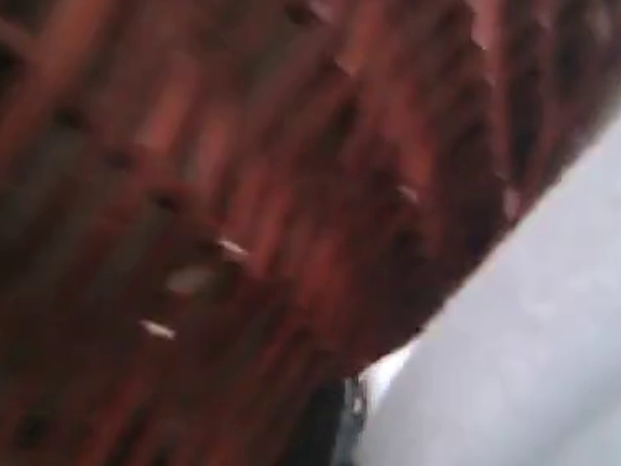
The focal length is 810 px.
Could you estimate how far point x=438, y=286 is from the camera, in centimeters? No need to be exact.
26 centimeters.

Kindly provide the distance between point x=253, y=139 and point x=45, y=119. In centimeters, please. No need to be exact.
5 centimeters.

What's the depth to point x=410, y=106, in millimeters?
207 millimeters.

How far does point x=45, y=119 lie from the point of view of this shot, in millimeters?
128 millimeters.

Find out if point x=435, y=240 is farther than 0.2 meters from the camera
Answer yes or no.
Yes.

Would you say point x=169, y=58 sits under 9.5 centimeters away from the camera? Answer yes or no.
No.

